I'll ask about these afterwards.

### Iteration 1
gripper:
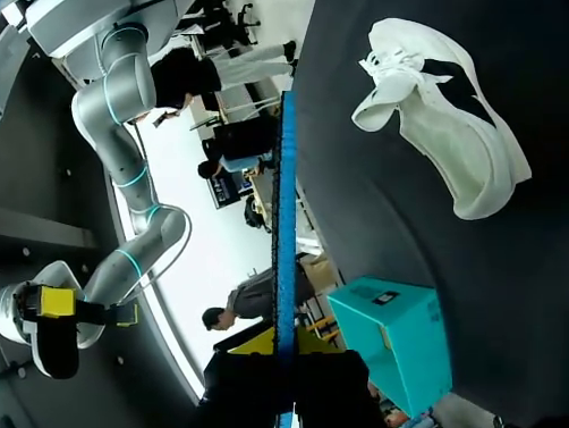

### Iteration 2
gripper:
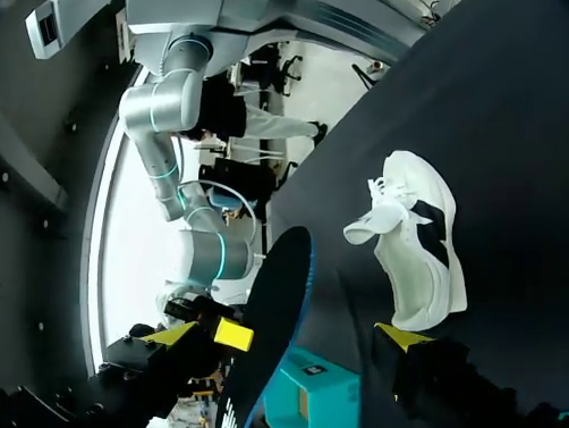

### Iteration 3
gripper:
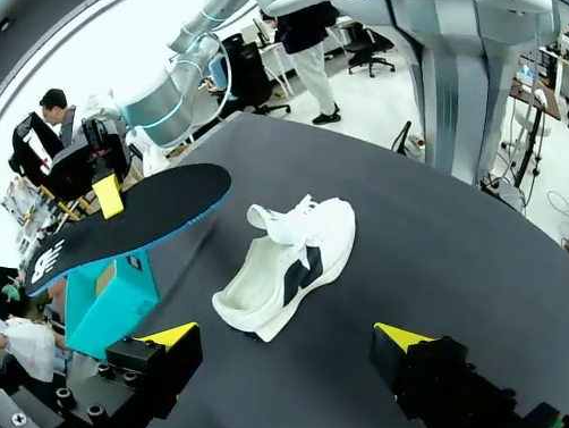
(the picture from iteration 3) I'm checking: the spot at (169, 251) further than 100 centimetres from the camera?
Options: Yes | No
No

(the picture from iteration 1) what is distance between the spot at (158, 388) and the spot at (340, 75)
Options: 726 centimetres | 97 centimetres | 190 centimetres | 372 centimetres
372 centimetres

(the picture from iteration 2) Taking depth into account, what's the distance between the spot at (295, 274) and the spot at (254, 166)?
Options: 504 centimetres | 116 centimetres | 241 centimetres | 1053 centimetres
241 centimetres

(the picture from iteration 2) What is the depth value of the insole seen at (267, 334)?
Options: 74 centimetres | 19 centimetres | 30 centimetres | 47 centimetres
19 centimetres

